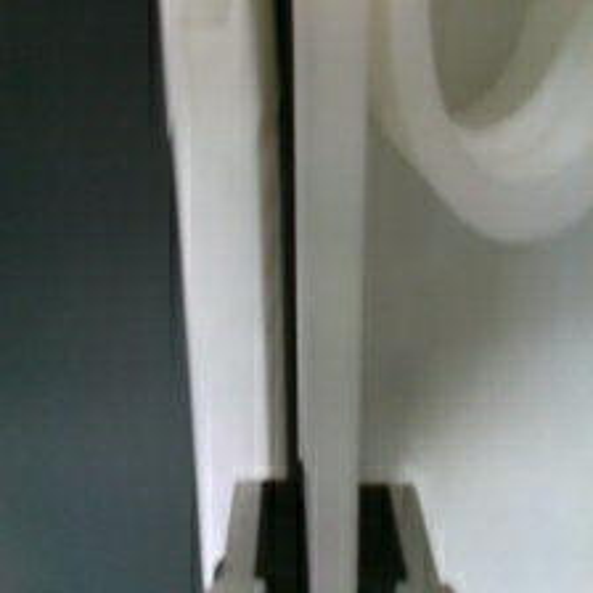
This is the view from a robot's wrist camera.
Find the real distance, not the image one, between the spot at pixel (14,27) and the spot at pixel (48,528). Use cm.
The distance is about 10.3 cm.

what depth is the spot at pixel (46,506) at
Use cm.
16.0 cm, roughly.

When you look at this photo, can you tell me which of the two, the spot at pixel (14,27) or the spot at pixel (88,528), is positioned farther away from the camera that took it?
The spot at pixel (88,528) is further.

What's the z-distance of the spot at pixel (48,528) from the camera? Use cm.
Somewhere near 16.2 cm.

Which lies at the greater depth: the spot at pixel (33,131) or the spot at pixel (86,469)?
Probably the spot at pixel (86,469).

Work out how far the spot at pixel (33,131) is from the spot at pixel (86,469). Use cm.
Close to 6.9 cm.

